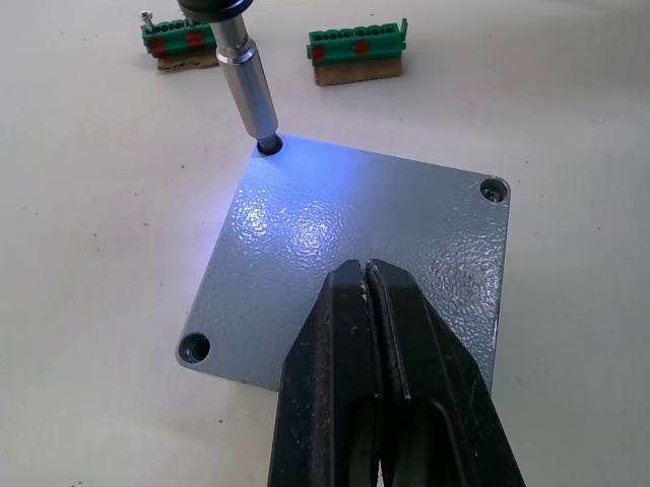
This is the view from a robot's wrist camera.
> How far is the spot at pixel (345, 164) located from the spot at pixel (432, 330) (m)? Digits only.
0.065
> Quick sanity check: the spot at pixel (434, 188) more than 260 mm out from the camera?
no
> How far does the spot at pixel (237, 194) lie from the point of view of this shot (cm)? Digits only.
11.8
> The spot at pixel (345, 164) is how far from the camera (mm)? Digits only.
120
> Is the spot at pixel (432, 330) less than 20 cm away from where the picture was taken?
yes
